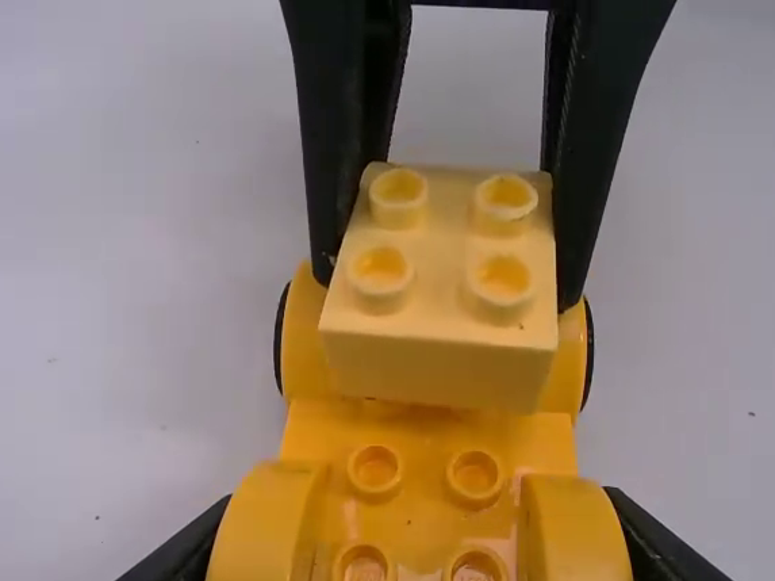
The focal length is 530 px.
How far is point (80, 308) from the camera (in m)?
0.13
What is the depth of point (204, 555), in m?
0.07
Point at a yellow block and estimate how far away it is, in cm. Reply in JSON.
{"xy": [438, 314], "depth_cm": 7.6}
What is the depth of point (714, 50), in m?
0.23
